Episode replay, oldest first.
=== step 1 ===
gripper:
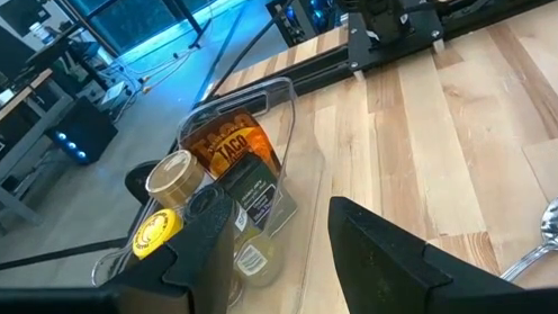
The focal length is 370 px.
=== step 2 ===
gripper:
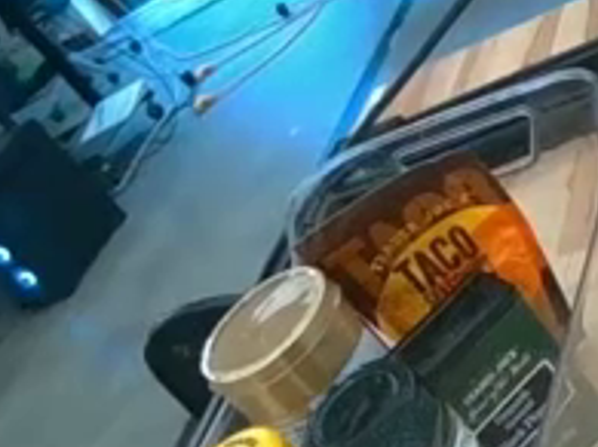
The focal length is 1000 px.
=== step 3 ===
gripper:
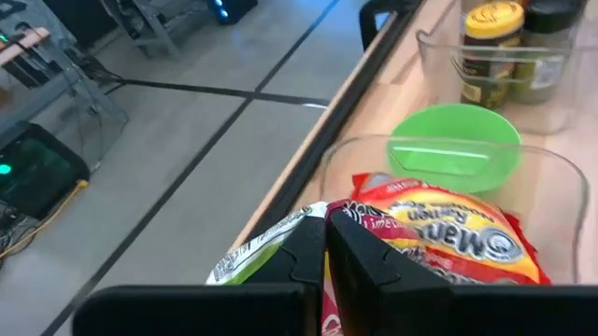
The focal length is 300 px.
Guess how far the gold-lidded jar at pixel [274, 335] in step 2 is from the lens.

14.8 inches

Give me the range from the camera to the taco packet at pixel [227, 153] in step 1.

16.1 inches

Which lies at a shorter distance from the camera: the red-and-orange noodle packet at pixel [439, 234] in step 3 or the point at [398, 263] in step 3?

the point at [398, 263] in step 3

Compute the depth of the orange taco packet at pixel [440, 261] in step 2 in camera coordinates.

16.0 inches

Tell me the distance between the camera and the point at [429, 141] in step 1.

15.2 inches

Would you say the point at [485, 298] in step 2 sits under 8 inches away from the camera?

no

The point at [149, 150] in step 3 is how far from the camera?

89.1 inches

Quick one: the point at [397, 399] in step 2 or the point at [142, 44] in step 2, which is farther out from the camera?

the point at [142, 44] in step 2

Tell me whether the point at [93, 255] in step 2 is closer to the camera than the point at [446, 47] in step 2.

no

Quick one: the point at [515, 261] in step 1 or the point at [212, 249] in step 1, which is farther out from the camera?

the point at [515, 261] in step 1

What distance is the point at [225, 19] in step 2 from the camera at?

203.2 inches

